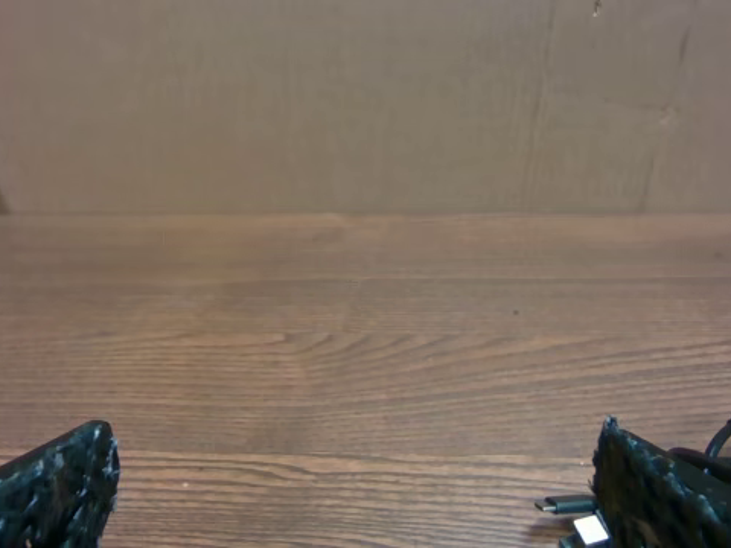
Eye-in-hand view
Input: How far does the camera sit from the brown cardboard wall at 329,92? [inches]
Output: 21.8 in.
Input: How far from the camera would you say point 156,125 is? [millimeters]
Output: 577 mm.
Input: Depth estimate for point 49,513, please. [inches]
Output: 3.0 in.
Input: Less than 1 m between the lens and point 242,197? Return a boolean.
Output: True
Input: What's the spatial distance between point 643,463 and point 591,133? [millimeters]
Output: 562 mm.
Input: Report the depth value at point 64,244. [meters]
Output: 0.563 m.
